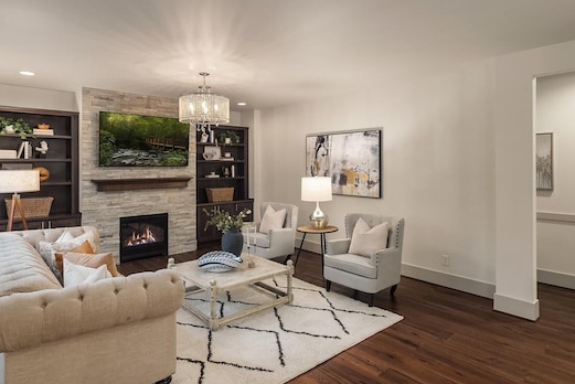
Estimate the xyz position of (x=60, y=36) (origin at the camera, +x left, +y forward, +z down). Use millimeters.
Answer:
(1962, 2997, -1337)

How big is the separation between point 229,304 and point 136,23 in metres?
2.75

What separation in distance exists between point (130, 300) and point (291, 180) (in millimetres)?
4634

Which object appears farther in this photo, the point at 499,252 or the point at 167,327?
the point at 499,252

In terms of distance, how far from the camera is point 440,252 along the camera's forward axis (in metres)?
4.43

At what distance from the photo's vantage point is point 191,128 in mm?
6047

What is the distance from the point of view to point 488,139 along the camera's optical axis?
397 centimetres

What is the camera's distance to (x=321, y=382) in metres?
2.44

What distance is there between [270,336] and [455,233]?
8.49 ft

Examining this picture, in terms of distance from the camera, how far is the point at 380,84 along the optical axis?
15.8 ft

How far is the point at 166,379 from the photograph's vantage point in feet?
7.47

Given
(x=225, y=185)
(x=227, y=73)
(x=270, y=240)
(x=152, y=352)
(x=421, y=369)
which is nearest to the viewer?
(x=152, y=352)

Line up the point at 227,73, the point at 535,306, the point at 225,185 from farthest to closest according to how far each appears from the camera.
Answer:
the point at 225,185, the point at 227,73, the point at 535,306

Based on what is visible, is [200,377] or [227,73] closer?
[200,377]

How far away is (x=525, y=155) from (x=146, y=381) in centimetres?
373

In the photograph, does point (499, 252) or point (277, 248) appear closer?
point (499, 252)

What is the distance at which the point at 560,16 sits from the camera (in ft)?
8.89

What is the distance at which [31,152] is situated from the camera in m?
4.81

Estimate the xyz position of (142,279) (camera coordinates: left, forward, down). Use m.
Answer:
(0.84, 2.06, 0.51)

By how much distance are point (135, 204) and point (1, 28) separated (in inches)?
119

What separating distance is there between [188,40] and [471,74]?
3109mm

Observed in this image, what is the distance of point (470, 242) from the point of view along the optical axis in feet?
13.7

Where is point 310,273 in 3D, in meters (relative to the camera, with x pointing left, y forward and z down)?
(-0.31, 4.89, 1.11)
